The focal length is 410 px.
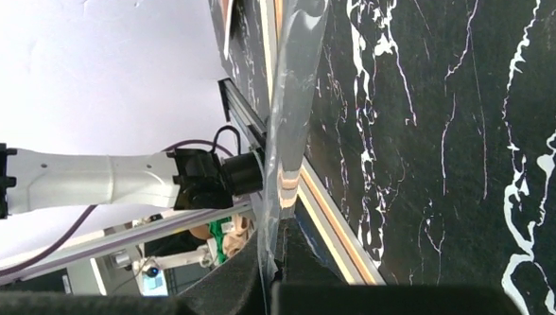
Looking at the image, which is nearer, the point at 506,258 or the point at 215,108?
the point at 506,258

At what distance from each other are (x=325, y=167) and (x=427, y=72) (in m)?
0.190

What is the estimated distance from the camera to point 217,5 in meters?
0.663

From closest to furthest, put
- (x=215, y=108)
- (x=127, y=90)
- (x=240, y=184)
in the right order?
1. (x=240, y=184)
2. (x=127, y=90)
3. (x=215, y=108)

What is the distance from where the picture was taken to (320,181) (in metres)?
0.399

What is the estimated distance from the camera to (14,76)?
747 mm

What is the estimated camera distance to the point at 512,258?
167mm

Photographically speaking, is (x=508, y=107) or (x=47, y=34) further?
(x=47, y=34)

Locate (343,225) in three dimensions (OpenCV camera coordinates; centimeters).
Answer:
(5.8, 6.0, 35.6)

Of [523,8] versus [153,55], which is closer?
[523,8]

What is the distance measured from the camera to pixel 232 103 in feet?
2.729

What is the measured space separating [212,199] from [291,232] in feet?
1.571

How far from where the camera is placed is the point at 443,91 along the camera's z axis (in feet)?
0.607

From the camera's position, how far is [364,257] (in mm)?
328

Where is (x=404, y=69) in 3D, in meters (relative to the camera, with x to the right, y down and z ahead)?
(0.065, -0.045, 0.211)

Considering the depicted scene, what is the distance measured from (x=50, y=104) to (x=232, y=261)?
0.811 meters

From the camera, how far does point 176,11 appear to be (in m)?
0.774

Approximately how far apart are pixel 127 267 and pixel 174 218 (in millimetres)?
321

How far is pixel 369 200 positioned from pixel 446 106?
126 mm

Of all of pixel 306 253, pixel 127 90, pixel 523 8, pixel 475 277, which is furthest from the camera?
pixel 127 90

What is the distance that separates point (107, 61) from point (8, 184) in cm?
38.5

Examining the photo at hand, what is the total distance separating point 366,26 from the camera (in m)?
0.236

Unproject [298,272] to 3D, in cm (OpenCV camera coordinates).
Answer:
(0.5, 2.6, 8.9)
